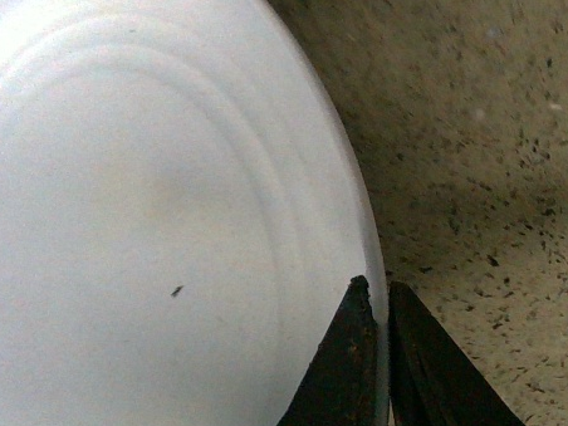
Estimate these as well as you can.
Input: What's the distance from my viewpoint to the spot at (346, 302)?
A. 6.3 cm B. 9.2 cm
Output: B
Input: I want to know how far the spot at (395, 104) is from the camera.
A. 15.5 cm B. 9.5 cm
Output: A
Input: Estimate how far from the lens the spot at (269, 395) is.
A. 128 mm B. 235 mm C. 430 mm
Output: A
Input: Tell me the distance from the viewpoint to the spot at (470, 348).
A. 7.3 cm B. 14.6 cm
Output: B
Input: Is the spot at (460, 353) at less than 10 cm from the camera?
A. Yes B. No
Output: A
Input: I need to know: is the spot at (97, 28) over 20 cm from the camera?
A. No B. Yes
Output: A
